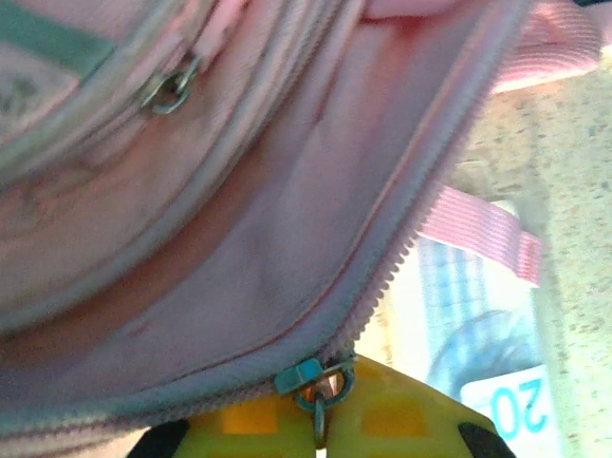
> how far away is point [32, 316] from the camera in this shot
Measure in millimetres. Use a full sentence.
Point [32, 316] lies at roughly 127 mm from the camera.
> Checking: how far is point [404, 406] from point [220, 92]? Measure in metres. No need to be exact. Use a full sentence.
Measured in 3D, the distance from point [404, 406] to point [220, 92] is 0.12 m.
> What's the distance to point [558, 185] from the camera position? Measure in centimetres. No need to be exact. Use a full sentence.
Seen from the camera, point [558, 185] lies at a depth of 22 cm.
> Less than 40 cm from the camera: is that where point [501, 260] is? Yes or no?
Yes
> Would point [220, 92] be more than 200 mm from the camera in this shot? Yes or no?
No
